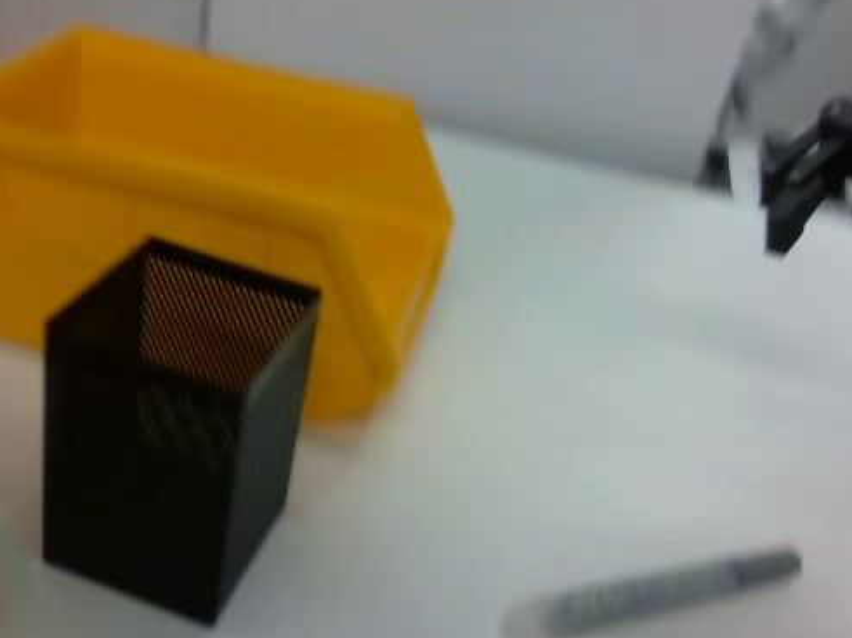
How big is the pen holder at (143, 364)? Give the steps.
Real span ≈ 12.5 cm
Edge pixels: (131, 593), (196, 254)
Apparent span = √((196 - 131)² + (593 - 254)²) = 345 px
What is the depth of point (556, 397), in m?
0.519
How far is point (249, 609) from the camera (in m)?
0.384
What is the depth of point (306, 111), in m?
0.526
